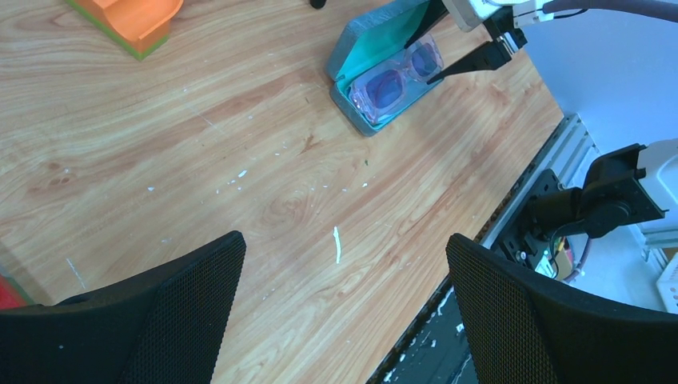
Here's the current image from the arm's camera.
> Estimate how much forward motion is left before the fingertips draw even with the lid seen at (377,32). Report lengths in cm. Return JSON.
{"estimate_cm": 24.3}
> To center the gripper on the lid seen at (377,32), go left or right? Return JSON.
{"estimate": "right"}
